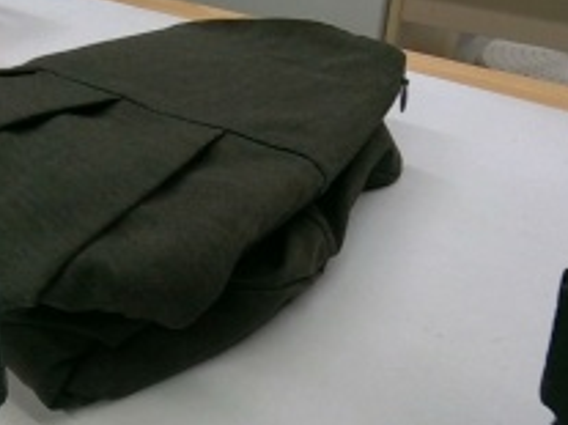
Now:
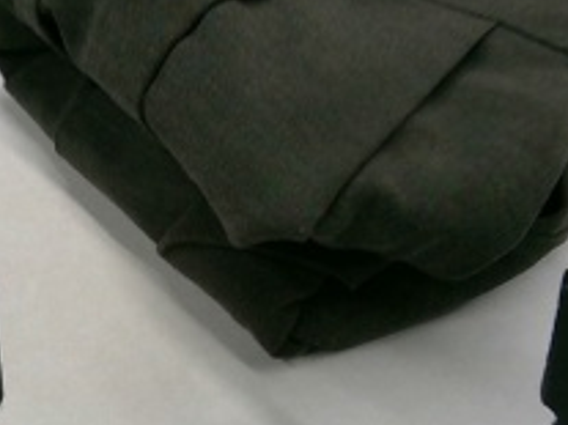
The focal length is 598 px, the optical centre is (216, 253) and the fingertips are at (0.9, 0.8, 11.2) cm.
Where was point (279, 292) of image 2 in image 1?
[49, 354]
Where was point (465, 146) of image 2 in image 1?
[176, 225]
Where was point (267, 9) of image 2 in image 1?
[35, 136]
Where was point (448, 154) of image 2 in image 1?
[163, 232]
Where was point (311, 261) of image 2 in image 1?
[75, 327]
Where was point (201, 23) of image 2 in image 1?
out of view
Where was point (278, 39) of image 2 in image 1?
[36, 158]
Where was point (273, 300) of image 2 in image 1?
[44, 361]
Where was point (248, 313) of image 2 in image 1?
[27, 374]
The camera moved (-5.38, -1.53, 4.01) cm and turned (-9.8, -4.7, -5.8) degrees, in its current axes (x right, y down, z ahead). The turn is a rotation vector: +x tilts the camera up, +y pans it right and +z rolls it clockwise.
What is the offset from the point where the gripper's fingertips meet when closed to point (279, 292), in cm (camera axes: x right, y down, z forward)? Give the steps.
Match in image 1: (49, 354)
Lens distortion: small
With the camera's turn undone = (49, 354) rotated by (9.8, 4.7, 5.8) degrees = (99, 236)
Shift in x = 99 - 279 = -180 px
Pixels from centre = 99 - 216 = -117 px
Depth = (focal length × move right - pixels from centre × move ahead) / shift = (598 × (-5.38) - (-117) × 4.01) / (-180) = (-3217.24 - (-469.17)) / (-180) = -2748.07 / (-180) = 15.3 cm
Right of the camera = (x - centre x) × depth / focal length = (279 - 216) × 15.3 / 598 = 1.6 cm
Down from the camera = (y - centre y) × depth / focal length = (292 - 253) × 15.3 / 598 = 1.0 cm
Offset = (right, down, depth) - fingertips = (1.6, 1.0, 15.3) - (0.9, 0.8, 11.2) = (0.7, 0.2, 4.1) cm
Between the fingers? no
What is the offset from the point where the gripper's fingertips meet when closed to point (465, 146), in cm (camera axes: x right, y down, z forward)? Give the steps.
Match in image 1: (176, 225)
Lens distortion: small
With the camera's turn undone = (176, 225) rotated by (9.8, 4.7, 5.8) degrees = (233, 119)
Shift in x = 233 - 465 = -232 px
Pixels from centre = 233 - 216 = 17 px
Depth = (focal length × move right - pixels from centre × move ahead) / shift = (598 × (-5.38) - 17 × 4.01) / (-232) = (-3217.24 - 68.17) / (-232) = -3285.41 / (-232) = 14.2 cm
Right of the camera = (x - centre x) × depth / focal length = (465 - 216) × 14.2 / 598 = 5.9 cm
Down from the camera = (y - centre y) × depth / focal length = (146 - 253) × 14.2 / 598 = -2.5 cm
Offset = (right, down, depth) - fingertips = (5.9, -2.5, 14.2) - (0.9, 0.8, 11.2) = (5.0, -3.3, 3.0) cm
Between the fingers? no
